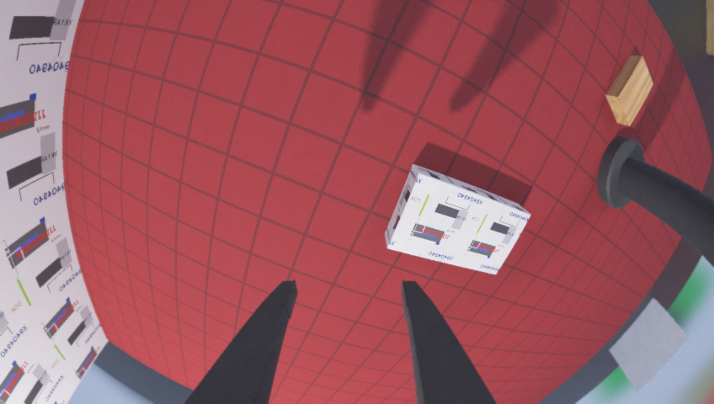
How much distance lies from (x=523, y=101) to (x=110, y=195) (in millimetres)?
471

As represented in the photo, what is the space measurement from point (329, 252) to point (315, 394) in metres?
0.320

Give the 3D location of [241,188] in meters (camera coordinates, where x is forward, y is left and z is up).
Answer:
(0.232, 0.108, 0.012)

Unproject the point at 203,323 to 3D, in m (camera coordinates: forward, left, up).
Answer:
(0.313, 0.222, -0.176)

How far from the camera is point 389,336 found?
1.016ft

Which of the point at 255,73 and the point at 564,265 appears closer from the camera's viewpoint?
the point at 255,73

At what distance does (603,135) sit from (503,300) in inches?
9.41

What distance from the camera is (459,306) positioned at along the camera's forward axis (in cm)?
29.0

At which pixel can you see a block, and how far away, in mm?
(627, 92), 161 mm

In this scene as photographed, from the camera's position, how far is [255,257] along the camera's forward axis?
0.262 meters

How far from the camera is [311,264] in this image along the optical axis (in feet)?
0.866

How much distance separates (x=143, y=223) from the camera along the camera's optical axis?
24.9 cm

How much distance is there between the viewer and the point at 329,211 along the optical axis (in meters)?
0.240

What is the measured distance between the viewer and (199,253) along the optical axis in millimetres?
262

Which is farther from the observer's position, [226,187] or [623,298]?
[623,298]

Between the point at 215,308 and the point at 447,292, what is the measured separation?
0.958 feet

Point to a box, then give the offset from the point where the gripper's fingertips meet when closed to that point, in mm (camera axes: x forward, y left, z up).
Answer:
(454, 222), offset (78, -87, 28)

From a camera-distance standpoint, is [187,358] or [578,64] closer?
[578,64]

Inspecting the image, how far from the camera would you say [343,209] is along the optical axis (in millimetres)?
239
